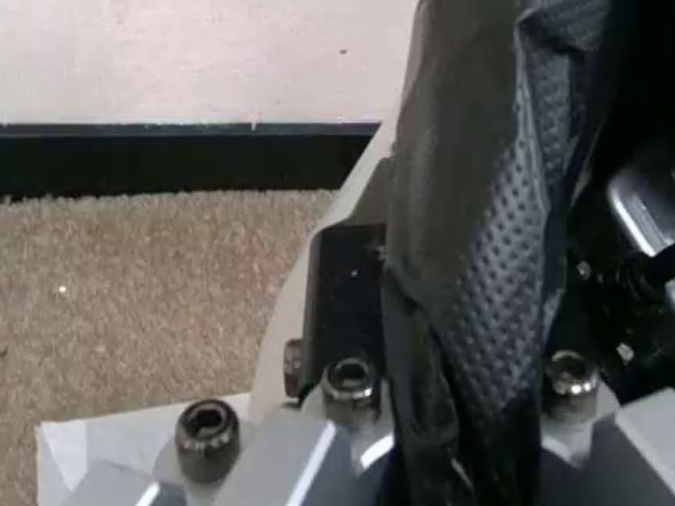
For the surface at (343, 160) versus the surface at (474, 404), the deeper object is the surface at (343, 160).
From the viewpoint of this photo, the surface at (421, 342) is 10.9 centimeters away.
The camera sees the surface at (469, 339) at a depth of 10.4 centimeters.
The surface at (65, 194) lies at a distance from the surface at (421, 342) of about 55.9 centimeters.
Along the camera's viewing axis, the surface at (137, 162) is 61.8 centimeters out.
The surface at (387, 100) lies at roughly 65.5 centimeters from the camera.
